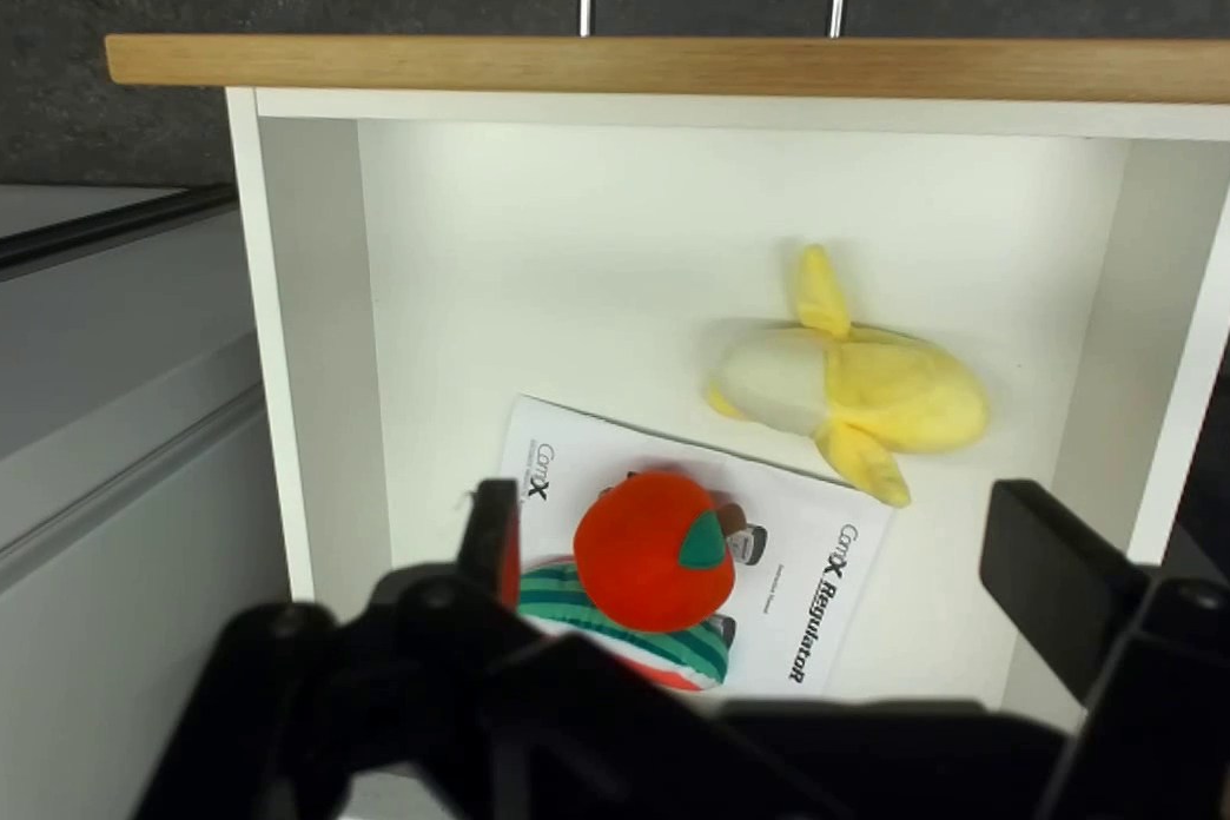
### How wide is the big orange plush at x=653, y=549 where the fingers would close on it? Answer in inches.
3.0 in, roughly.

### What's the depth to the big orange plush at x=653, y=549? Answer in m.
About 0.416 m from the camera.

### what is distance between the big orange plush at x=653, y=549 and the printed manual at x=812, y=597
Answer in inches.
Just about 5.3 in.

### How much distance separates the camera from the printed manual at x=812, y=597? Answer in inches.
The depth is 19.6 in.

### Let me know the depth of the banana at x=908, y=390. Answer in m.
Roughly 0.384 m.

